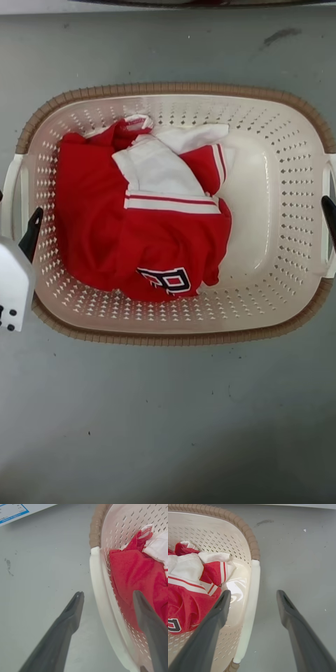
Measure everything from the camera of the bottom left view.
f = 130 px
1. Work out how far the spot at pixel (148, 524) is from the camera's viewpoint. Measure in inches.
around 7.8 in
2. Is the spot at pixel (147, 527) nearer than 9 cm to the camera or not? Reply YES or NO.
NO
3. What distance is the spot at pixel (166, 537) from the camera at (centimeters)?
around 21.4 cm
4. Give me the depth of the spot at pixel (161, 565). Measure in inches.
around 7.5 in
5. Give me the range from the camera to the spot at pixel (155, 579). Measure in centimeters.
around 18.7 cm
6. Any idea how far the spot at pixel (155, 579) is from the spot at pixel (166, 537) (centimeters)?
around 9.9 cm
